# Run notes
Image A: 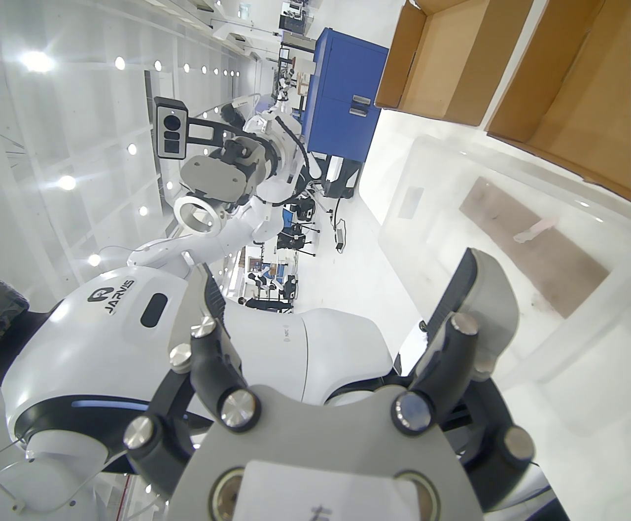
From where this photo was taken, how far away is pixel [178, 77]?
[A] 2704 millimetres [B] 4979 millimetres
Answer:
[B] 4979 millimetres
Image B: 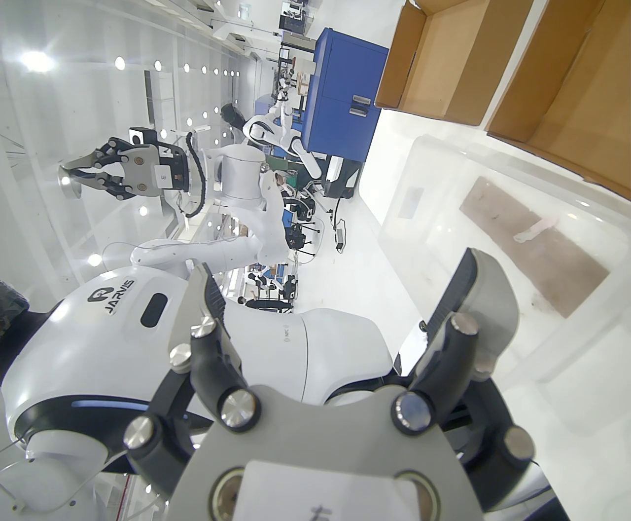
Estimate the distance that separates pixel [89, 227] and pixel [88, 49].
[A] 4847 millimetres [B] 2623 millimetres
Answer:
[B] 2623 millimetres
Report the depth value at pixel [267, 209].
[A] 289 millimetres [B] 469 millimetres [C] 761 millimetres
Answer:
[B] 469 millimetres
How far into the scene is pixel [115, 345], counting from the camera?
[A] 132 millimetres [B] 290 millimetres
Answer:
[B] 290 millimetres
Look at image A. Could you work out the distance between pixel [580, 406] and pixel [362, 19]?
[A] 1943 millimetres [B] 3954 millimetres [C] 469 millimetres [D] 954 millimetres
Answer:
[B] 3954 millimetres
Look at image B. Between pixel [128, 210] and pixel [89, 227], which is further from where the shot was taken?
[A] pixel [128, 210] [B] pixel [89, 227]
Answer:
[A] pixel [128, 210]
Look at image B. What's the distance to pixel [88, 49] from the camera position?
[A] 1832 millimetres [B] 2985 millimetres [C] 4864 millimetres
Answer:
[B] 2985 millimetres
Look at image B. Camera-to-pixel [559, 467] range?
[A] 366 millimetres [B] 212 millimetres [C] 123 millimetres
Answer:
[B] 212 millimetres
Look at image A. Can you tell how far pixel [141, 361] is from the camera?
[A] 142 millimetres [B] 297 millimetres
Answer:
[B] 297 millimetres
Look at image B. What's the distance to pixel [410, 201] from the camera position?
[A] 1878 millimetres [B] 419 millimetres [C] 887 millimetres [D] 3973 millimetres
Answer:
[B] 419 millimetres
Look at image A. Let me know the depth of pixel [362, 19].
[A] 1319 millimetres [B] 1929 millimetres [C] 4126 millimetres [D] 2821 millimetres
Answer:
[D] 2821 millimetres
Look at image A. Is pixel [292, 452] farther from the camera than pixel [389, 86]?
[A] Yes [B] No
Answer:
[B] No
